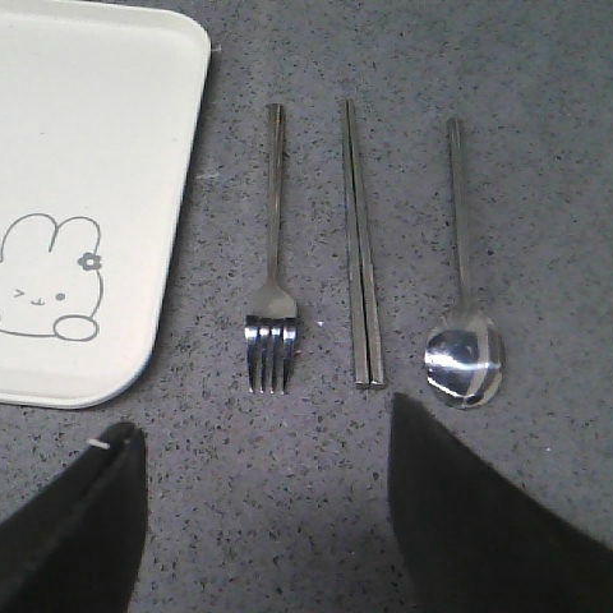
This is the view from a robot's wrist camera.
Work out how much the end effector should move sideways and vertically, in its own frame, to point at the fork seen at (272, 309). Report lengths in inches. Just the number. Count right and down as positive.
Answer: [0.1, 1.8]
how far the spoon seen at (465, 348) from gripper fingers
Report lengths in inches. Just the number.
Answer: 8.2
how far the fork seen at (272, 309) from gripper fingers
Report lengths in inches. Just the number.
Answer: 7.5
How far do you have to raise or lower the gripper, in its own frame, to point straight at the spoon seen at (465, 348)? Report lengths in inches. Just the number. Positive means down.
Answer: 2.4
